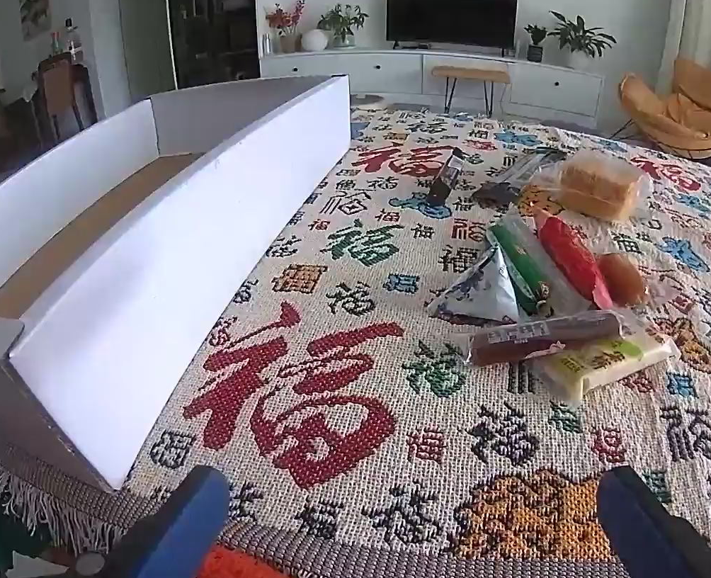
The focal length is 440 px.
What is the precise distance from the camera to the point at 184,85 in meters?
3.133

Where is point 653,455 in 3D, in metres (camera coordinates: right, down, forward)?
(0.155, 0.084, 0.177)

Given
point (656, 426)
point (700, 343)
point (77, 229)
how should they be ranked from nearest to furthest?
point (656, 426) < point (700, 343) < point (77, 229)

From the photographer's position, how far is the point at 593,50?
89.11 inches

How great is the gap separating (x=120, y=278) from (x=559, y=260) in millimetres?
282

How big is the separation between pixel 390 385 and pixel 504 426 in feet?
0.215

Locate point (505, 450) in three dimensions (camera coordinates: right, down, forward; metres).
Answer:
(0.073, 0.079, 0.194)

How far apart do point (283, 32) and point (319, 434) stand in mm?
3343

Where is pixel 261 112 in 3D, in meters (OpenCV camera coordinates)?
(-0.126, -0.231, 0.529)

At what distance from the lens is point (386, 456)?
0.197 metres

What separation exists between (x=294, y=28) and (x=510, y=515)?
11.136 ft

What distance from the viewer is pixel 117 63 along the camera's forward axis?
3.502 metres

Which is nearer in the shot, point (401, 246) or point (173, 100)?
point (401, 246)

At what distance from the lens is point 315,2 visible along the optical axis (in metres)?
2.672

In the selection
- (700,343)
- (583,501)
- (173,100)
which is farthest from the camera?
(173,100)

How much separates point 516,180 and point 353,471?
0.348 meters

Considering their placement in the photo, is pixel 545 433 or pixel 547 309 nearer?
pixel 545 433

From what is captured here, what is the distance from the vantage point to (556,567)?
0.140 metres

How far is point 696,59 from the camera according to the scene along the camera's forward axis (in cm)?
180.2

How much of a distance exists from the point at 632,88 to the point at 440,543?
2360 millimetres

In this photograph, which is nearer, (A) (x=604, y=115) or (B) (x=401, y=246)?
(B) (x=401, y=246)

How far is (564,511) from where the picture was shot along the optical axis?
16.1cm

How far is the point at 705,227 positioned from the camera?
1.273 feet
